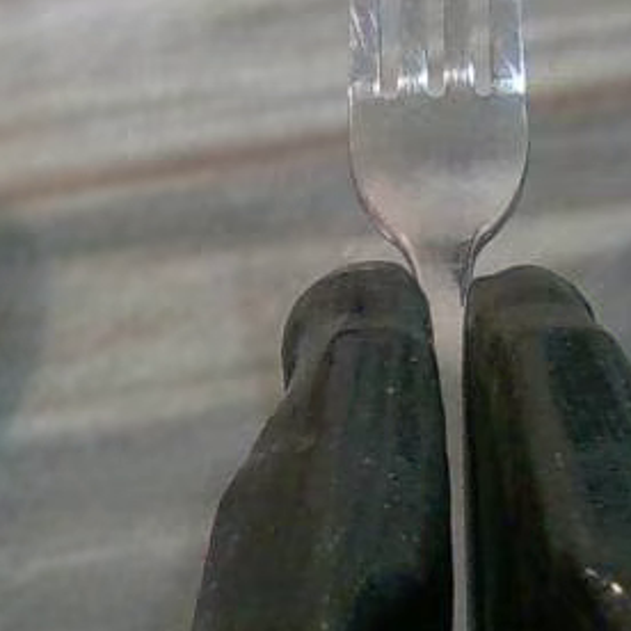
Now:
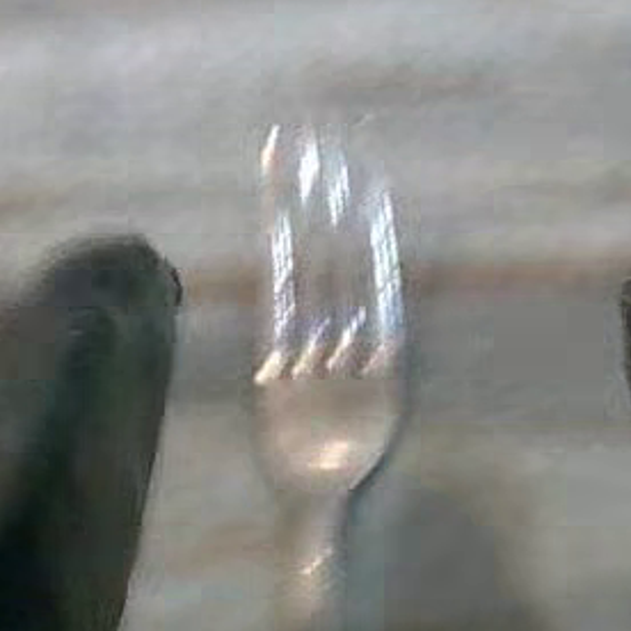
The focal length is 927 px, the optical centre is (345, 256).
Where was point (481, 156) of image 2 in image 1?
[335, 55]
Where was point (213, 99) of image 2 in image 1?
[128, 40]
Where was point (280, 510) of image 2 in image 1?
[162, 311]
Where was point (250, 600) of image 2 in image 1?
[137, 367]
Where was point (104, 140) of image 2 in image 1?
[39, 82]
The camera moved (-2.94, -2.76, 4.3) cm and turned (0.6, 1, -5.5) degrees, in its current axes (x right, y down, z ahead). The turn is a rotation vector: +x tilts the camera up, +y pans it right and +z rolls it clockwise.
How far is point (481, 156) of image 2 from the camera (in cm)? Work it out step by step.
Same point in image 1: (335, 55)
Lens distortion: small
Corrected for the turn = (335, 55) rotated by (-0.6, -1, 5.5) degrees = (338, 64)
Shift in x = 338 − 481 = -143 px
Pixels from centre = 338 − 345 = -7 px
Depth = (focal length × move right − pixels from centre × move ahead) ÷ shift = (927 × (-2.94) − (-7) × 4.3) ÷ (-143) = (-2725.38 − (-30.1)) ÷ (-143) = -2695.28 ÷ (-143) = 18.8 cm
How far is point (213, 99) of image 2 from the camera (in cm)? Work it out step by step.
Same point in image 1: (128, 40)
Lens distortion: small
Corrected for the turn = (128, 40) rotated by (-0.6, -1, 5.5) degrees = (133, 29)
Shift in x = 133 − 213 = -80 px
Pixels from centre = 133 − 345 = -212 px
Depth = (focal length × move right − pixels from centre × move ahead) ÷ shift = (927 × (-2.94) − (-212) × 4.3) ÷ (-80) = (-2725.38 − (-911.6)) ÷ (-80) = -1813.78 ÷ (-80) = 22.7 cm
